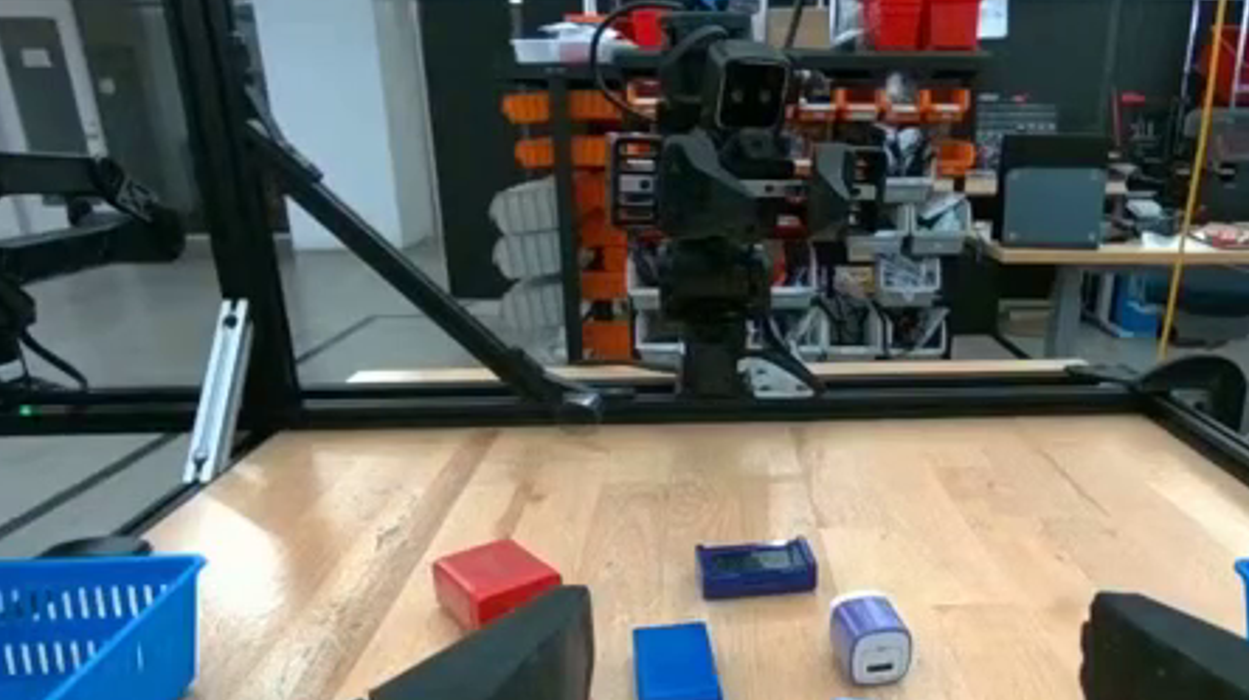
Suppose the picture is spun 180°: on which side of the blue block at (679, 676) does the purple cube at (867, 639) land, left or right?
left
Does moving the purple cube at (867, 639) a short way to the left in the image take it farther from the blue block at (679, 676)?
no
